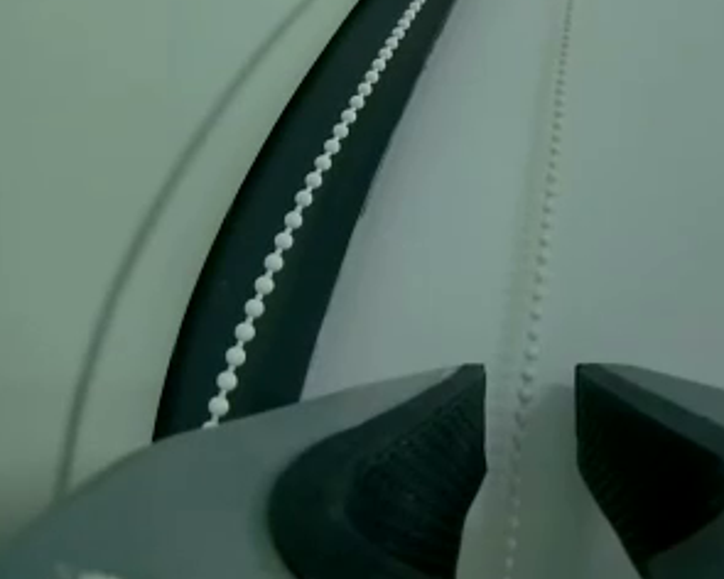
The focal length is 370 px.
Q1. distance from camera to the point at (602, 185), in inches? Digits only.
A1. 4.4

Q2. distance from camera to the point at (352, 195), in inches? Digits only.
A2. 6.2

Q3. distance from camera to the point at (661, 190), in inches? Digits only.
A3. 3.9

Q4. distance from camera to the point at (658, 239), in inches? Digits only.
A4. 3.9

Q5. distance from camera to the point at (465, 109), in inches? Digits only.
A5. 6.2

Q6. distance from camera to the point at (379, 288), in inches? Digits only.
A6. 5.9

